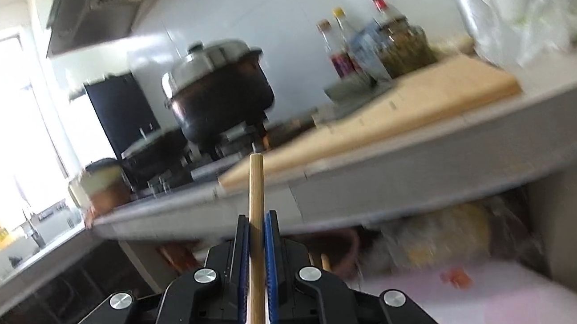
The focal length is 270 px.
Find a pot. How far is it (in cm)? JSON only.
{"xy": [219, 87], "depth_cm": 61.0}
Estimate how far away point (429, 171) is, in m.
0.24
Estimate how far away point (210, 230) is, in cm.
50.0
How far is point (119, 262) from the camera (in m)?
1.56
